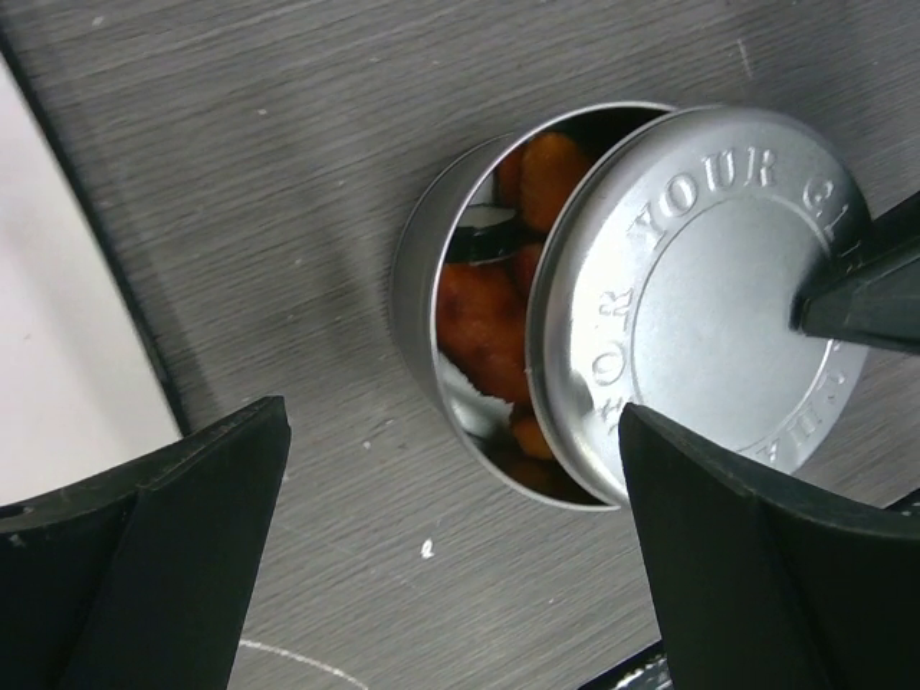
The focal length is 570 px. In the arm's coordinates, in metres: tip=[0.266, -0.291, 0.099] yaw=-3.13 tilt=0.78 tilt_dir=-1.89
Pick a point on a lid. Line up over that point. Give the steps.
Lid: pixel (682, 252)
Where the gripper would land: (425, 387)
Gap right in the picture: about 0.069 m
Gap up in the picture: about 0.042 m
Picture right, in the arm's axes = (cos(yaw), sin(yaw)) = (cos(-3.13), sin(-3.13)) = (-1.000, -0.012)
Picture up, in the arm's axes = (-sin(yaw), cos(yaw)) = (0.012, -1.000)
Move = gap right * picture right + gap up * picture up = 0.069 * (-1.000, -0.012) + 0.042 * (0.012, -1.000) = (-0.068, -0.043) m
Goal = tip + move = (0.266, -0.291) + (-0.068, -0.043) = (0.198, -0.334) m
Distance to move = sqrt((-0.068)^2 + (-0.043)^2) = 0.080 m
Already lined up (within 0.02 m)? 0.080 >= 0.02, so no
